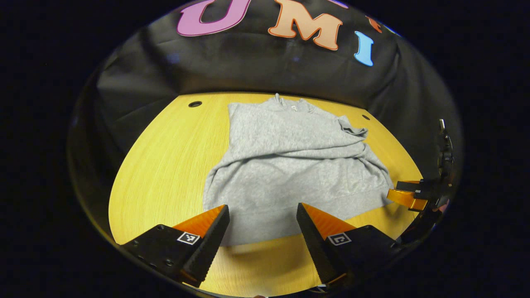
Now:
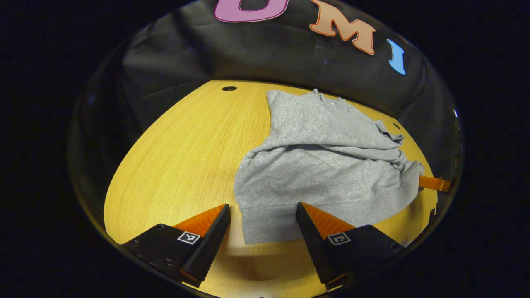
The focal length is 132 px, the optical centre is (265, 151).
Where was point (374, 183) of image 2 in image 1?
[335, 183]
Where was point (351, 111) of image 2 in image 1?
[313, 112]
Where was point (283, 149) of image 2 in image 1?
[239, 163]
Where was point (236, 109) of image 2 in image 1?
[200, 126]
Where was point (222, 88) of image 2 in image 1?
[189, 104]
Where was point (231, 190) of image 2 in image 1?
[201, 203]
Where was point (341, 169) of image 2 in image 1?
[295, 173]
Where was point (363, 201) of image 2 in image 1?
[320, 202]
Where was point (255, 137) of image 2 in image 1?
[216, 153]
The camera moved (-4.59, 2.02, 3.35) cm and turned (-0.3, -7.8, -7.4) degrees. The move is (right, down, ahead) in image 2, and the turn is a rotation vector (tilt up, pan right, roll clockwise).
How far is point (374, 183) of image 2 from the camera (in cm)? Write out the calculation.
In image 1: (335, 183)
Lens distortion: too large to triangulate
Depth by eye ~ 16.7 cm
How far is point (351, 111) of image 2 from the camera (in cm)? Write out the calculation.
In image 1: (313, 112)
Lens distortion: too large to triangulate
Depth by eye ~ 34.4 cm
